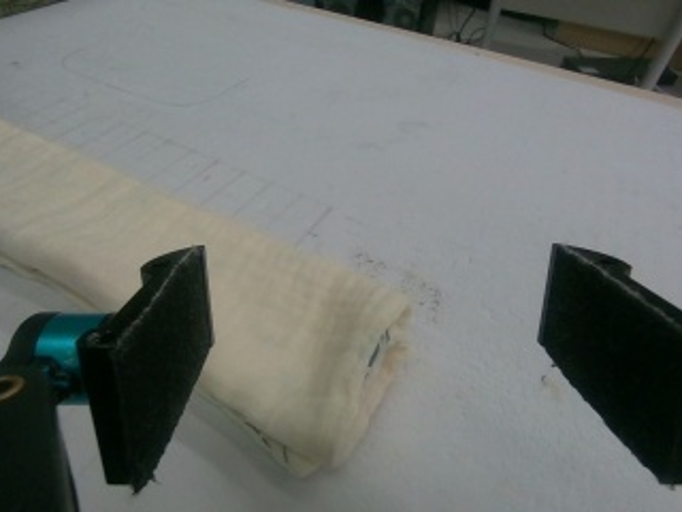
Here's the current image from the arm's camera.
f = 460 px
Query: For the point at (463, 250) and the point at (180, 397), how much farther from the camera is the first?
[A] 5.3 centimetres
[B] 8.8 centimetres
[C] 14.7 centimetres
Result: [C] 14.7 centimetres
Query: Is the point at (199, 235) at a shallower depth than the point at (75, 468)?
[A] No
[B] Yes
Result: [A] No
Query: Find which of the point at (356, 372) and the point at (167, 331) lies farther from the camera.
[A] the point at (167, 331)
[B] the point at (356, 372)
Result: [B] the point at (356, 372)
